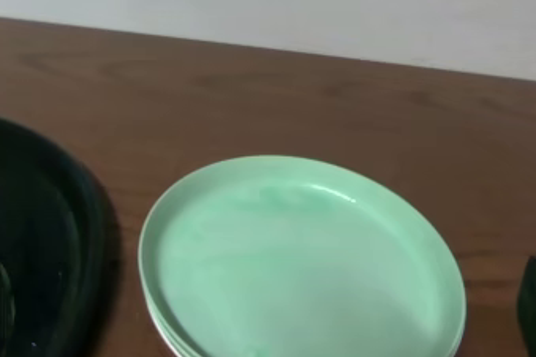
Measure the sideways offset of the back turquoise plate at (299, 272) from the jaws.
Estimate: 0.026 m right.
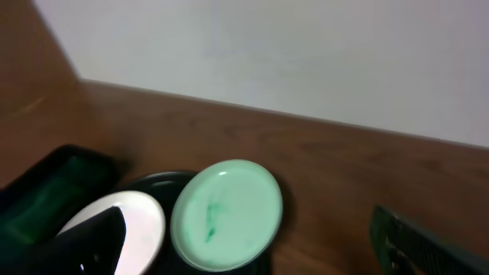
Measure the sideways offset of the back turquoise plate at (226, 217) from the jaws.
Estimate: 0.028 m left.
